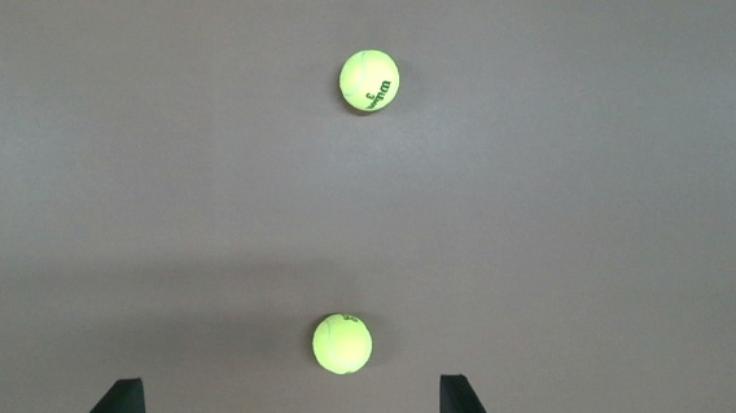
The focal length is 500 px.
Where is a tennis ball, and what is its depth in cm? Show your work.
Position in the image: (341, 342)
Edge pixels: (342, 313), (342, 373)
Size in the image = 373 - 313 = 60 px
Physical size ~ 6.5 cm
Depth = focal length * physical size / size in the image = 500 * 6.5 / 60 = 54.2 cm
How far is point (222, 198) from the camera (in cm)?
60.5
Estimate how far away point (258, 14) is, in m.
0.60
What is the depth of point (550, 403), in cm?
61.9
